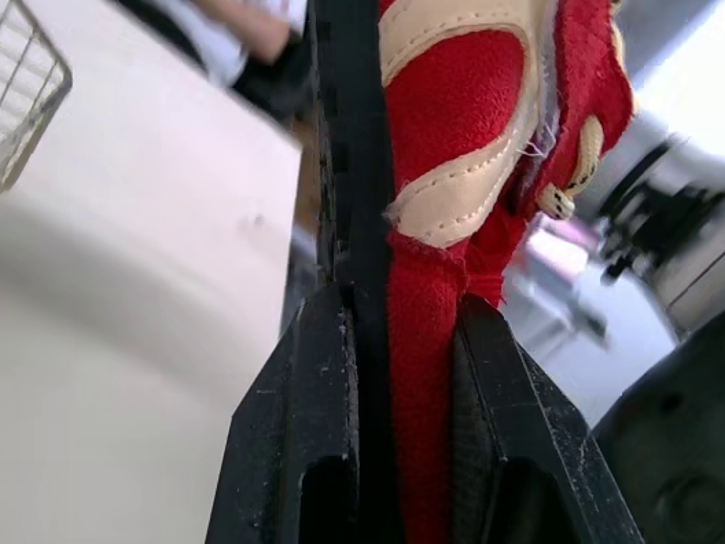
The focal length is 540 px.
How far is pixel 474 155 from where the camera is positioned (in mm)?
78

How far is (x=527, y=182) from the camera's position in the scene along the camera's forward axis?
0.093 metres

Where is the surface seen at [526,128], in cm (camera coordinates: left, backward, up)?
(-2.6, -8.5, 2.3)

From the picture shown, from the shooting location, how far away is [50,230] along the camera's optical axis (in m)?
0.320

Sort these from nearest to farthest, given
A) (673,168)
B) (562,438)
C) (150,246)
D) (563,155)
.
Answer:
(562,438), (563,155), (673,168), (150,246)

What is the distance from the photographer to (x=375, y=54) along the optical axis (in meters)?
0.087

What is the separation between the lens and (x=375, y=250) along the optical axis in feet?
0.273

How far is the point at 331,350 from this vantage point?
0.233 feet

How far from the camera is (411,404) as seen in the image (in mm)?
75

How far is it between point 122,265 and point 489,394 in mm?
331

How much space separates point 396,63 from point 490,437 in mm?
55

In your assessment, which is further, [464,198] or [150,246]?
[150,246]

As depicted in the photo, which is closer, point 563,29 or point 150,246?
point 563,29

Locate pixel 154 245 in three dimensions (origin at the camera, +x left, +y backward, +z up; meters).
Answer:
(0.151, -0.385, 0.020)

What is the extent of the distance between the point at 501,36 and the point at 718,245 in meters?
0.206

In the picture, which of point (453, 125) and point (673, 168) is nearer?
point (453, 125)

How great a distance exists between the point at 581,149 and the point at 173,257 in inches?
13.53

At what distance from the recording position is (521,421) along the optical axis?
0.063 meters

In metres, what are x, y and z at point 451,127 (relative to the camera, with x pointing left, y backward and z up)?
(-0.013, -0.079, 0.021)

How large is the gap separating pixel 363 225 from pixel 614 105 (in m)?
0.053

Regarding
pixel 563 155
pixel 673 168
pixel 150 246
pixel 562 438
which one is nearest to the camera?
pixel 562 438

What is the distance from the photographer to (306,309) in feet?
0.264

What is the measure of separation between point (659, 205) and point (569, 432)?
23.2 cm
